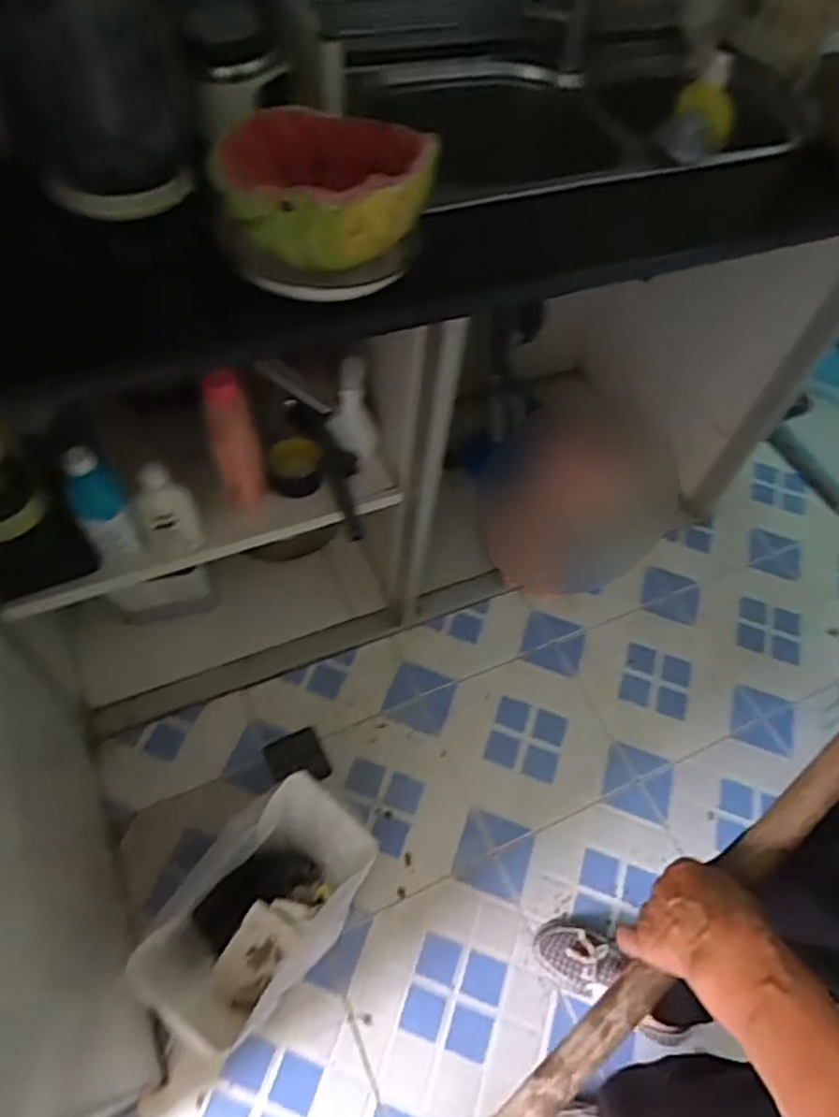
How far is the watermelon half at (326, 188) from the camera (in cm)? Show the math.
Edges: (212, 174), (435, 174)
True size ≈ 20.7 cm
Size in the image = 435 - 212 = 223 px
Focal length ≈ 660 px
Distance from the camera = focal length * true size / size in the image = 660 * 20.7 / 223 = 61.3 cm
